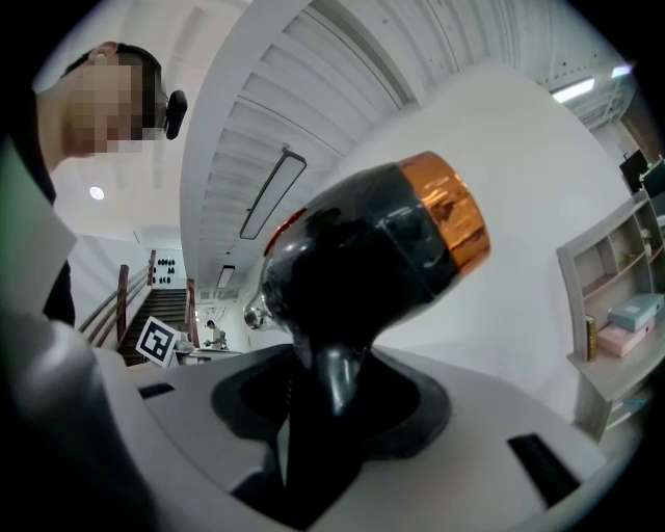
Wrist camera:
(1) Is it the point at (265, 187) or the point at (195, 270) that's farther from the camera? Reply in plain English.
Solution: The point at (195, 270) is the more distant one.
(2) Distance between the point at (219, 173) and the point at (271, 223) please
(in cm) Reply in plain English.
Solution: That's roughly 103.6 centimeters.
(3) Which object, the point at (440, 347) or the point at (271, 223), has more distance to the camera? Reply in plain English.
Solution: The point at (271, 223), it's more distant.
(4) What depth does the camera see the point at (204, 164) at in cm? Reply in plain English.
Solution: 99.7 centimeters.
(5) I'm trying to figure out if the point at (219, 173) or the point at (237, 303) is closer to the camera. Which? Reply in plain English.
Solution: That would be the point at (219, 173).
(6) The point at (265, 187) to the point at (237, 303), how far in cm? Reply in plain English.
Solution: About 421.8 centimeters apart.
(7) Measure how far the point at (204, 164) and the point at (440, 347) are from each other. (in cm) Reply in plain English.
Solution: It's about 230.7 centimeters.
